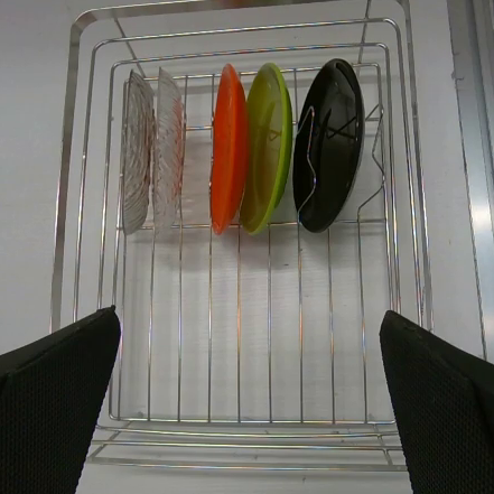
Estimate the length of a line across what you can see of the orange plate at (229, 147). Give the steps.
Real span ≈ 13.1 cm
Opposite edges: (227, 226), (234, 68)
Apparent span = √((234 - 227)² + (226 - 68)²) = 158 px
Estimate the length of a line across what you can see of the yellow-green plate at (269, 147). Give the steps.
Real span ≈ 13.7 cm
Opposite edges: (263, 228), (273, 63)
Apparent span = √((273 - 263)² + (228 - 63)²) = 165 px
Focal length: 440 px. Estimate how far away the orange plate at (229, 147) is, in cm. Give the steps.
Depth = focal length · real span / apparent span = 440 · 13.1 / 158 = 36.5 cm
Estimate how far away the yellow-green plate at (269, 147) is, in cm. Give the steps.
Depth = focal length · real span / apparent span = 440 · 13.7 / 165 = 36.5 cm
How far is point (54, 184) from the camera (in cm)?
50.2
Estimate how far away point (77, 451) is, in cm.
11.7
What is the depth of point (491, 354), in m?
0.436
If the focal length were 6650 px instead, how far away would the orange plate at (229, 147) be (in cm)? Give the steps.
Depth = focal length · real span / apparent span = 6650 · 13.1 / 158 = 551.4 cm
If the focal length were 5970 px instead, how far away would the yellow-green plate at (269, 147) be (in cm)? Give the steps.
Depth = focal length · real span / apparent span = 5970 · 13.7 / 165 = 495.7 cm
